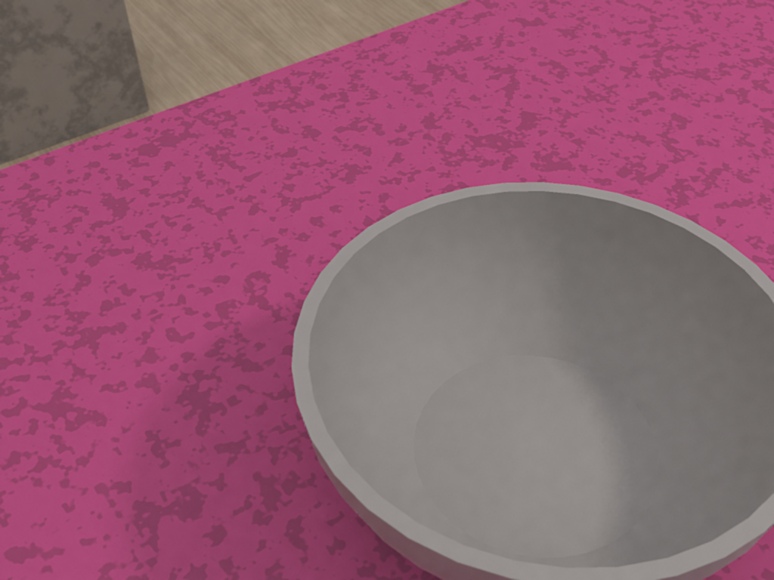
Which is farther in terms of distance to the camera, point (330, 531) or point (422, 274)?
point (422, 274)

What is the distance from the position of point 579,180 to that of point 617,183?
1.1 cm

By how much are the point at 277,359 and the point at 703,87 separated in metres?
0.17

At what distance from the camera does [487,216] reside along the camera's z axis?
205 mm

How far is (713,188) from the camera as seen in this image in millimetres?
258

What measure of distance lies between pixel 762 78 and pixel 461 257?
5.81 inches

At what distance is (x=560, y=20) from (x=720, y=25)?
54mm

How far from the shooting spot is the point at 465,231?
0.675 feet

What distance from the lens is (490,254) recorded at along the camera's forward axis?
8.24 inches

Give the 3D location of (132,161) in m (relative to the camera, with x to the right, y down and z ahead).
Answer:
(-0.073, -0.037, 0.270)

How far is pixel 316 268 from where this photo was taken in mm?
238

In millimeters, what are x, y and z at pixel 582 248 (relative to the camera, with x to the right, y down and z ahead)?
(43, -9, 207)

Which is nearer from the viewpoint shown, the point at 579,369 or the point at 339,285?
the point at 339,285

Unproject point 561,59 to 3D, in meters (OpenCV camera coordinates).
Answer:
(0.057, -0.075, 0.306)

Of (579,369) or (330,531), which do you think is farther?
(579,369)

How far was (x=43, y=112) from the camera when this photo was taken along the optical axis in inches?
63.87

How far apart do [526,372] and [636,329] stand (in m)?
0.03

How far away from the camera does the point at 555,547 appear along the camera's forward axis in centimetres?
17.7

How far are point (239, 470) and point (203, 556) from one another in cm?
2.0

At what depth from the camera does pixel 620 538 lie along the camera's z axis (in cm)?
17.8

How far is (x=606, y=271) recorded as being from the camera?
207 mm
